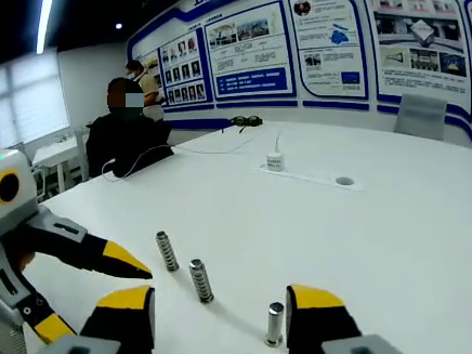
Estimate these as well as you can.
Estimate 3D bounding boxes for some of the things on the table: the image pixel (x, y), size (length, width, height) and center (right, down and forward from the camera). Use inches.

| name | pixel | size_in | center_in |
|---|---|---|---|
| metal pin | [197, 269] | [0.6, 0.3, 2.2] | [-1.3, 4.3, 8.3] |

